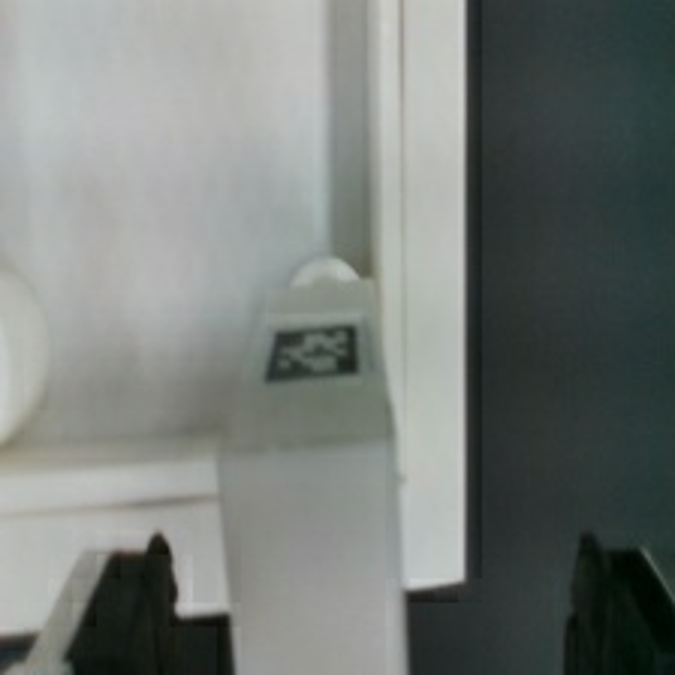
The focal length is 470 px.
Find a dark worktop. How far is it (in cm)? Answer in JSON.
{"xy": [574, 242], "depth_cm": 19.3}
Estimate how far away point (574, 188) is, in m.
0.192
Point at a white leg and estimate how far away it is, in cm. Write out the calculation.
Location: (314, 453)
Edge pixels: (220, 473), (395, 465)
Size in the image = √((395 − 220)² + (473 − 465)²) = 175 px
Physical size ≈ 3.0 cm
Distance = focal length × physical size / size in the image = 470 × 3.0 / 175 = 8.1 cm
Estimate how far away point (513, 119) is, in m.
0.188
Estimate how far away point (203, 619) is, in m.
0.182
